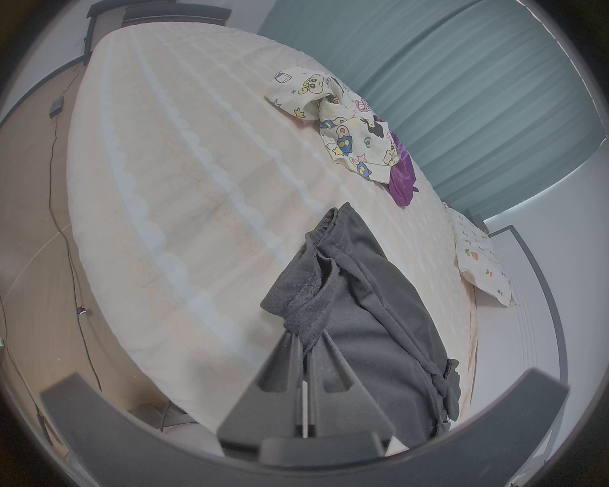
| camera depth of point (208, 185) | 130 millimetres |
| camera depth of point (341, 94) | 236 millimetres |
| camera depth of point (274, 208) | 160 millimetres |
| camera depth of point (259, 270) | 129 millimetres |
| camera depth of point (198, 335) | 89 millimetres |
